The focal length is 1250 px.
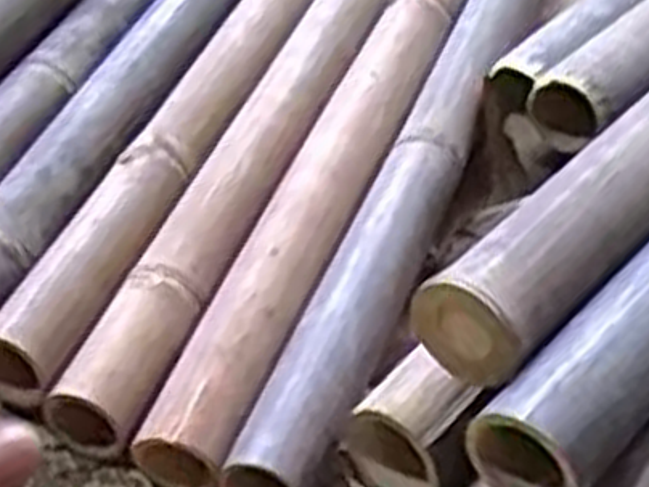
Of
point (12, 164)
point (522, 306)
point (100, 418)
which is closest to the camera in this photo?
point (522, 306)

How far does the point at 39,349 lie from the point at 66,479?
0.251ft

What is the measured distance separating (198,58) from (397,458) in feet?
1.25

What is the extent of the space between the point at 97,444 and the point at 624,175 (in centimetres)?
34.2

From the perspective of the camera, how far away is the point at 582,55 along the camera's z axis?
2.872ft

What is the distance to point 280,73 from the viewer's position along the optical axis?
0.93 m

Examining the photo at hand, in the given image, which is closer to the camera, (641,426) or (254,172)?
(641,426)

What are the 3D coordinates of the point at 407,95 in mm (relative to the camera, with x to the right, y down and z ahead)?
(61, -109, 922)

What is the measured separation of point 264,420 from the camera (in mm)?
692

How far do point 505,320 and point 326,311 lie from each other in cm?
15.8

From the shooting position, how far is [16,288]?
75.4 centimetres

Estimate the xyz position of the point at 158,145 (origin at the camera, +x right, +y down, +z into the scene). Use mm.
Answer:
(-114, -67, 853)

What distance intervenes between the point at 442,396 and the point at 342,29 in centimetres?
39.9

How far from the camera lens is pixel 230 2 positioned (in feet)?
3.26

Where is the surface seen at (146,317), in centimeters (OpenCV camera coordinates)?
(-10.6, 4.4, 74.3)

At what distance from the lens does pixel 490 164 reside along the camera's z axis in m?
0.93

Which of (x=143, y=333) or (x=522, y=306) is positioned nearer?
(x=522, y=306)

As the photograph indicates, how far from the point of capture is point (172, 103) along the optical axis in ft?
2.93

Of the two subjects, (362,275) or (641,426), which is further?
(362,275)

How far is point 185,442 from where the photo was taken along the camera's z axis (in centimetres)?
68.1

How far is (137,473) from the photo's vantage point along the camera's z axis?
72.1 centimetres

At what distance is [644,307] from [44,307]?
0.34m

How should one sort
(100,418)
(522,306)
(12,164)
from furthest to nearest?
(12,164) > (100,418) > (522,306)
